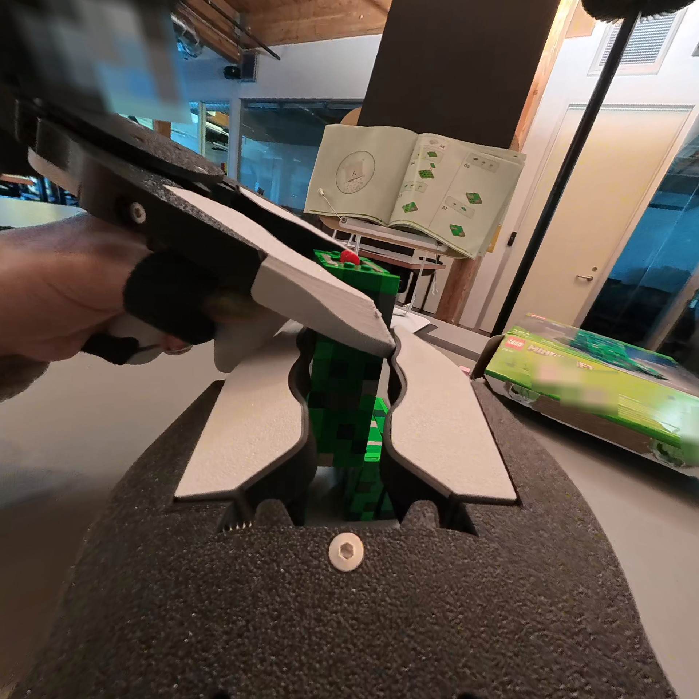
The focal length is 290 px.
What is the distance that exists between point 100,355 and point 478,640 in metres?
0.171

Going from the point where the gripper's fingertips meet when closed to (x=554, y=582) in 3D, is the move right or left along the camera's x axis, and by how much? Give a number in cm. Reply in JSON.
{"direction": "right", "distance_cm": 3.4}

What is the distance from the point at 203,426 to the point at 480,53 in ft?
2.420

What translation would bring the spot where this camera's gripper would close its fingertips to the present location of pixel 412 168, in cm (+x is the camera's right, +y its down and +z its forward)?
(11.3, -31.8, 38.8)

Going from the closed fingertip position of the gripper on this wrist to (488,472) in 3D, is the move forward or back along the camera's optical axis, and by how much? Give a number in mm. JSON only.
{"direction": "back", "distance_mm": 77}

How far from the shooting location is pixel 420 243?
21.17 inches

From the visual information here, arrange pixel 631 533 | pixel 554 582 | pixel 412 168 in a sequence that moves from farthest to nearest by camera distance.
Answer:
pixel 412 168 > pixel 631 533 > pixel 554 582

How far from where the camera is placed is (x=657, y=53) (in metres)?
2.485

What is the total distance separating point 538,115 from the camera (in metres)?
2.962

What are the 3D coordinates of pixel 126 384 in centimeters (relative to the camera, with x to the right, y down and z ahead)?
(-18.9, 3.0, 25.0)

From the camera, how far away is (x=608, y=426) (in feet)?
0.966

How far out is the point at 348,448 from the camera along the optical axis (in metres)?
0.144

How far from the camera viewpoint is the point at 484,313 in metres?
3.717

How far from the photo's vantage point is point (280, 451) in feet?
0.231

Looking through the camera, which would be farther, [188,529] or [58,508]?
[58,508]

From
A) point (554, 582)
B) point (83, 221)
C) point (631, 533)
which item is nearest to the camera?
point (554, 582)

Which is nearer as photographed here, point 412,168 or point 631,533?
point 631,533

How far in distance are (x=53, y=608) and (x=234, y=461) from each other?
12.8 centimetres

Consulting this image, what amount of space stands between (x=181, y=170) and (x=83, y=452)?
182mm

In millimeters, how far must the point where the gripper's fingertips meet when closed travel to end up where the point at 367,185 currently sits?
514

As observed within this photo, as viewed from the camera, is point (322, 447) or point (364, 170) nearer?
point (322, 447)

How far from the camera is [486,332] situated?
3724 millimetres

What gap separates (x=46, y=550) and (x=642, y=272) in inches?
166.78

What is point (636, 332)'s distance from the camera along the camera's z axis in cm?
304.4

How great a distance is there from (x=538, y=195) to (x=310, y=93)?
3.423m

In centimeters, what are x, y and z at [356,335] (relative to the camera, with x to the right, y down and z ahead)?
(0.2, -0.5, 10.4)

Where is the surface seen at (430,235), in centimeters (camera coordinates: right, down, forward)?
(14.0, -19.8, 50.6)
